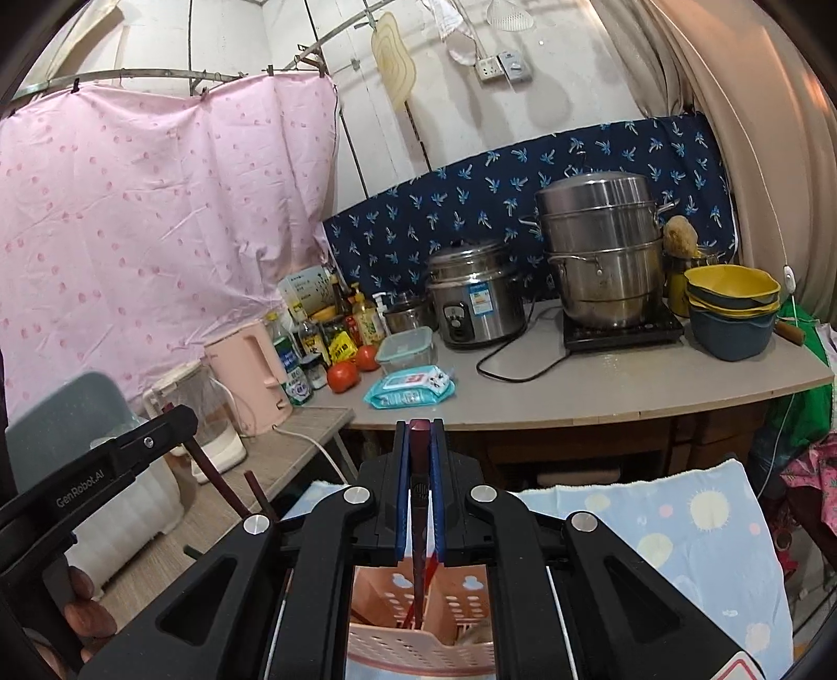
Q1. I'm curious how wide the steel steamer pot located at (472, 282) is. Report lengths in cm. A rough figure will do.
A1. About 24 centimetres.

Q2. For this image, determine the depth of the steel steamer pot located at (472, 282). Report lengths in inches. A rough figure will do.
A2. About 30 inches.

